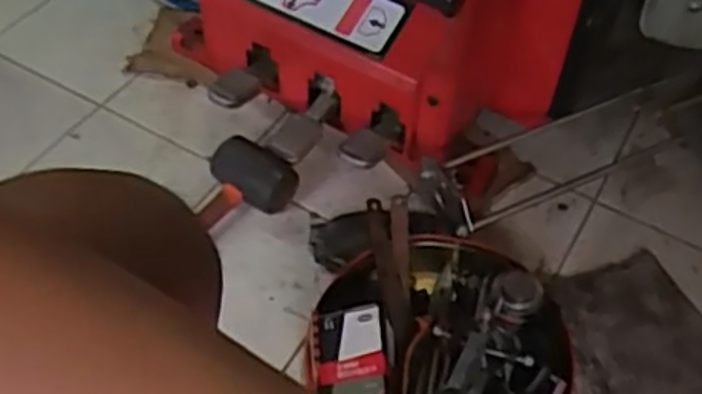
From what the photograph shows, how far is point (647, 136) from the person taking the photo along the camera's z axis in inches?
41.88

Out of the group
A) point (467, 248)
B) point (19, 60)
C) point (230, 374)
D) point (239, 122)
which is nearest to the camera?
point (230, 374)

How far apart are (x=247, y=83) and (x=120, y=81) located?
188 mm

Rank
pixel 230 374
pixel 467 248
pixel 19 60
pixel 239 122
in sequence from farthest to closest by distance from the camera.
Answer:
1. pixel 19 60
2. pixel 239 122
3. pixel 467 248
4. pixel 230 374

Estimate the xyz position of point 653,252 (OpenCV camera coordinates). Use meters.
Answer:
(0.357, 0.066, 0.999)

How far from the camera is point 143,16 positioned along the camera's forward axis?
1197 mm

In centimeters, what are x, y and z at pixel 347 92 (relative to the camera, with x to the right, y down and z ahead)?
(-0.3, -12.6, 103.3)

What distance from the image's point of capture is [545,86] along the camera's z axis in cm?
101.5

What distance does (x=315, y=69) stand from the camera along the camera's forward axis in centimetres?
101.5

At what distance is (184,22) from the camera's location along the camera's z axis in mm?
1172

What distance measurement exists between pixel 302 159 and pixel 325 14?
0.760ft

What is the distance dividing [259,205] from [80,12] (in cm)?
44.6

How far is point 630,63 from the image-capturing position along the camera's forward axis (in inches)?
47.23

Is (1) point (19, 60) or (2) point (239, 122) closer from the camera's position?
(2) point (239, 122)

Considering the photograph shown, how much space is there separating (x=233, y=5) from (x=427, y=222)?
32.8 centimetres

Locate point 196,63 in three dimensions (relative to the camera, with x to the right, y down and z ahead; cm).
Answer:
(-19.8, -17.4, 112.4)

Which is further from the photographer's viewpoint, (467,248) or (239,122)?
(239,122)

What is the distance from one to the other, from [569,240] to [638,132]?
185 millimetres

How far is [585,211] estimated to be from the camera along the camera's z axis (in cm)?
103.0

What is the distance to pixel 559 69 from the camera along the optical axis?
100.0 cm

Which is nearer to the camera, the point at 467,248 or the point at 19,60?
the point at 467,248

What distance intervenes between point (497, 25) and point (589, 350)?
1.198ft

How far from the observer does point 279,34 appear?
97.8 centimetres
